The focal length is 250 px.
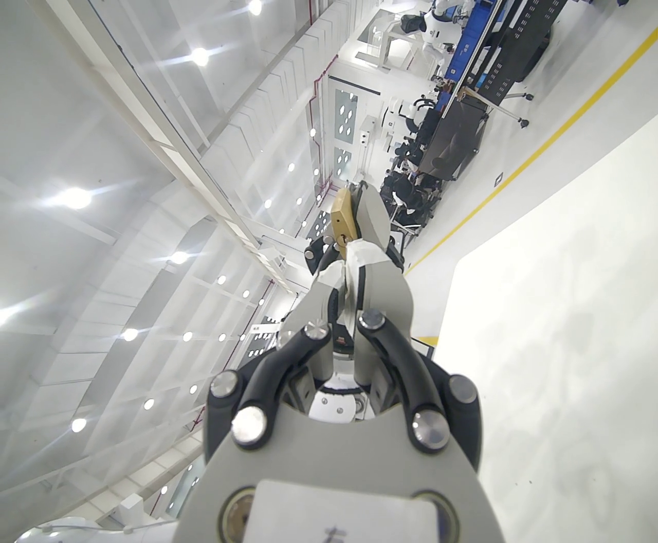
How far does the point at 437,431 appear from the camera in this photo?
67mm

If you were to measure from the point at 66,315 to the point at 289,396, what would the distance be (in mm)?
4834

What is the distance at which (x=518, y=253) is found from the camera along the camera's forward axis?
1.465 feet

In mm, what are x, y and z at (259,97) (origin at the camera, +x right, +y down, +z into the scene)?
(-1338, -2910, 4442)

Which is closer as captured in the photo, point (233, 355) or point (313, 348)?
point (313, 348)

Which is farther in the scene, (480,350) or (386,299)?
(480,350)

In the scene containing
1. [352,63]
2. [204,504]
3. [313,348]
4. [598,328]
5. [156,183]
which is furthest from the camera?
[352,63]

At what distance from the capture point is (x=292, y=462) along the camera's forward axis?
6.3 centimetres

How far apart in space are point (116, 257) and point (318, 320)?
4457 millimetres

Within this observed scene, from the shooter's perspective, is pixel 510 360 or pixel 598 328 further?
pixel 510 360

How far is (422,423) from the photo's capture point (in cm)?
6.9

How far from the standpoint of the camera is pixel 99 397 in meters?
3.784

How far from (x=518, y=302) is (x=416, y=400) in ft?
1.382

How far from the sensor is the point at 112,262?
130.62 inches

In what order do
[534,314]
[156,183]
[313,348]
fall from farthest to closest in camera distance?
[156,183]
[534,314]
[313,348]

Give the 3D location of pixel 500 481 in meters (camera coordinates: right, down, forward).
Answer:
(0.209, 0.281, 0.280)

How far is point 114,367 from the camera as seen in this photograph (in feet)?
12.825

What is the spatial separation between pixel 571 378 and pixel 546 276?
15.5cm

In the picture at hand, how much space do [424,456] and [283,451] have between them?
38 mm

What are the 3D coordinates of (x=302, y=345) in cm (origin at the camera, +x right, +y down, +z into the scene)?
(-1.1, 3.4, 9.4)

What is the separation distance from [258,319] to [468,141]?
6.861 m

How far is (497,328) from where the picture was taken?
0.416 metres

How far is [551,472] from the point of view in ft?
0.746
